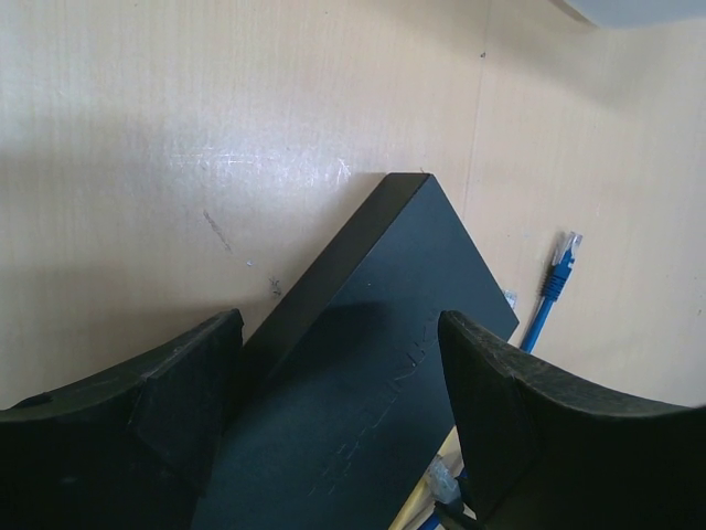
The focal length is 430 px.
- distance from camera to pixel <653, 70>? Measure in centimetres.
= 30.3
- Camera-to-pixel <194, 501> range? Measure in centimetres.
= 11.0
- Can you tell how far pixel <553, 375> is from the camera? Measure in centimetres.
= 8.8
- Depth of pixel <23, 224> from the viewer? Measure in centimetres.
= 11.1
